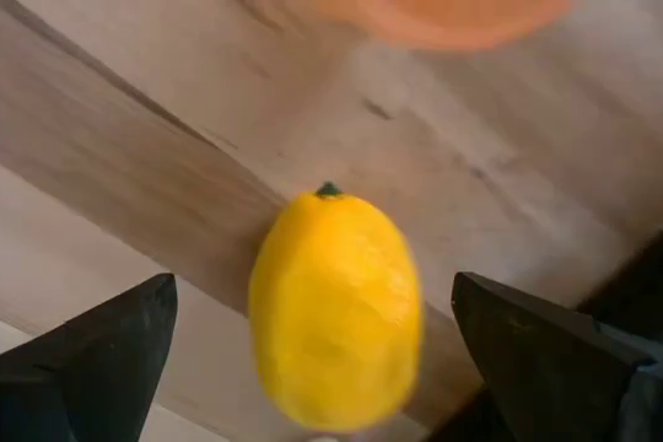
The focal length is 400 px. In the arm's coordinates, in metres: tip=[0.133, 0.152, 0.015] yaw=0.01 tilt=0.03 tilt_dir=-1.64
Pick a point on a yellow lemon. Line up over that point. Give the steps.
Yellow lemon: at (338, 312)
Where the gripper would land: (323, 289)
Gap right in the picture ~ 0.002 m
Gap up in the picture ~ 0.002 m
Picture right, in the arm's axes = (cos(yaw), sin(yaw)) = (cos(0.01), sin(0.01)) = (1.000, 0.010)
Picture up, in the arm's axes = (-sin(yaw), cos(yaw)) = (-0.010, 1.000)
Move = gap right * picture right + gap up * picture up = 0.002 * (1.000, 0.010) + 0.002 * (-0.010, 1.000) = (0.002, 0.002) m
Goal = tip + move = (0.133, 0.152) + (0.002, 0.002) = (0.135, 0.154) m
Distance to move = sqrt(0.002**2 + 0.002**2) = 0.003 m
Lined up to begin with (within 0.02 m)? 0.003 < 0.02, so yes
